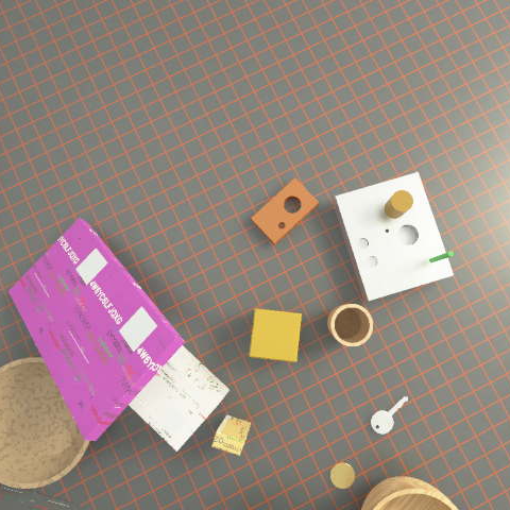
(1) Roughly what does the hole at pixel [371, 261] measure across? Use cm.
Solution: about 1.2 cm
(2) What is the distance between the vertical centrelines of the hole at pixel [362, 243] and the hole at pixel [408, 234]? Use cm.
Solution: about 4.9 cm
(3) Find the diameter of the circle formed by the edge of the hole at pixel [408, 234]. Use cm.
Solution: about 2.2 cm
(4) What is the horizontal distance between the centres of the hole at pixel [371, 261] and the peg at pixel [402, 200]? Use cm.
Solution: about 6.2 cm
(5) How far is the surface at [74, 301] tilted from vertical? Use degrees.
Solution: about 62 degrees
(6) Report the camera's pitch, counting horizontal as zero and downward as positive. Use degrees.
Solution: about 81 degrees
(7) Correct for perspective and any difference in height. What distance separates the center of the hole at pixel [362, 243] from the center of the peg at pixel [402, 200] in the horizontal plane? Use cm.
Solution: about 5.1 cm
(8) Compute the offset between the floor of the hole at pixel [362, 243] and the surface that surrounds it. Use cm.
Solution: about 0.6 cm
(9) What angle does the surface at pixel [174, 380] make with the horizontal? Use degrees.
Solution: about 0 degrees
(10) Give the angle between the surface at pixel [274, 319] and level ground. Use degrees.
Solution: about 0 degrees
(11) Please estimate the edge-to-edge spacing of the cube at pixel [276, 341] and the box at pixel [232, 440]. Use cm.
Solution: about 7.0 cm
